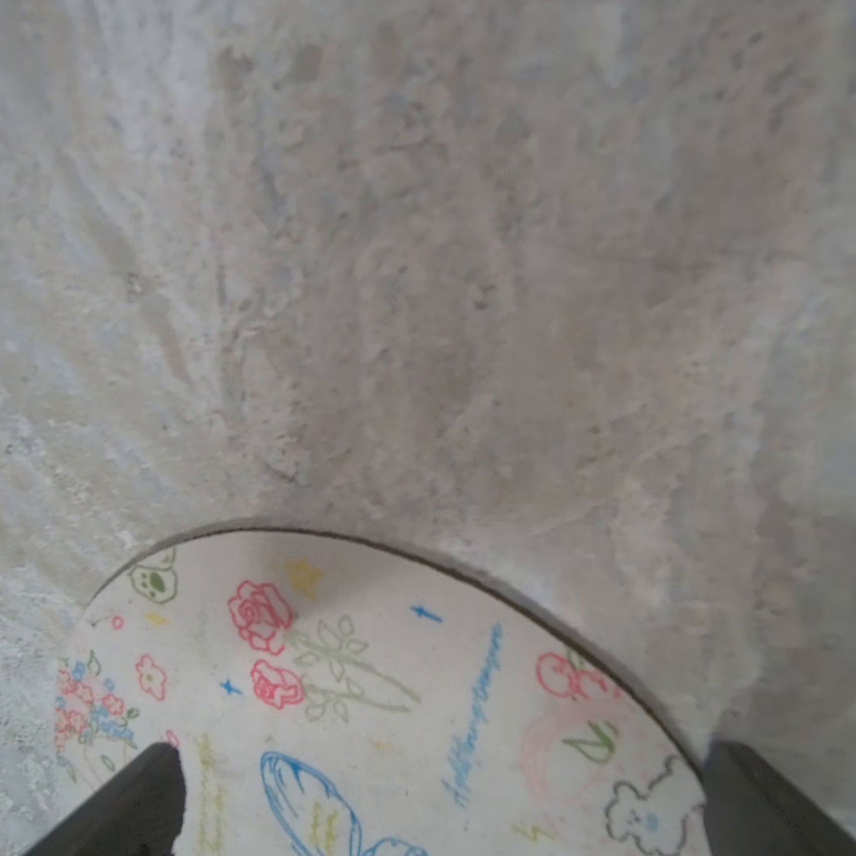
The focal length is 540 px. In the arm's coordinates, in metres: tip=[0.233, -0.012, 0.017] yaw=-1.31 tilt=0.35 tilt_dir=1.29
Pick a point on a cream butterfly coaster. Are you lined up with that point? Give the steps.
Cream butterfly coaster: at (377, 701)
Where the gripper would land: (461, 723)
Offset right in the image ≈ -0.017 m
Offset up in the image ≈ 0.001 m
Image right, in the arm's axes = (cos(yaw), sin(yaw)) = (cos(-1.31), sin(-1.31)) = (0.258, -0.966)
Image up, in the arm's axes = (-sin(yaw), cos(yaw)) = (0.966, 0.258)
Move = offset right * image right + offset up * image up = -0.017 * (0.258, -0.966) + 0.001 * (0.966, 0.258) = (-0.003, 0.017) m
Target = tip + move = (0.233, -0.012) + (-0.003, 0.017) = (0.230, 0.005) m
Distance to move = sqrt((-0.003)^2 + 0.017^2) = 0.017 m
Lined up (within 0.02 m)? 0.017 < 0.02, so yes
